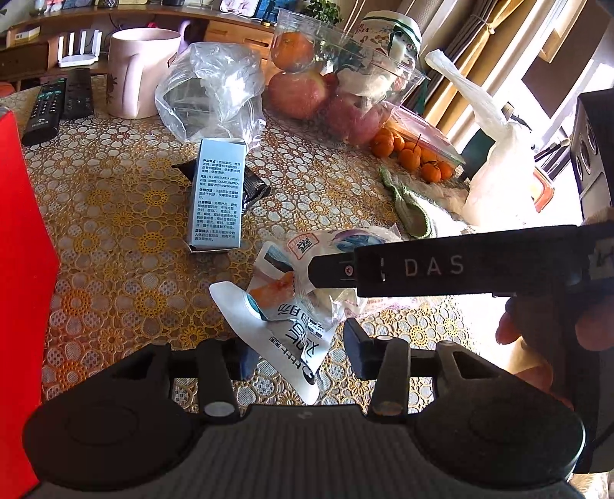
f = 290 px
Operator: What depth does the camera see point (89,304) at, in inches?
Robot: Roughly 5.2 inches from the viewpoint.
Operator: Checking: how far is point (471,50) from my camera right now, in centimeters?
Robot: Roughly 98.8 centimeters from the viewpoint.
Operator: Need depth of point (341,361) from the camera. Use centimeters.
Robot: Looks like 17.8 centimeters.
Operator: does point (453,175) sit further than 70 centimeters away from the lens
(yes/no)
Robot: No.
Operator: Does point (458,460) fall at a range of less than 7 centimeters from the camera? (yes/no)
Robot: Yes.
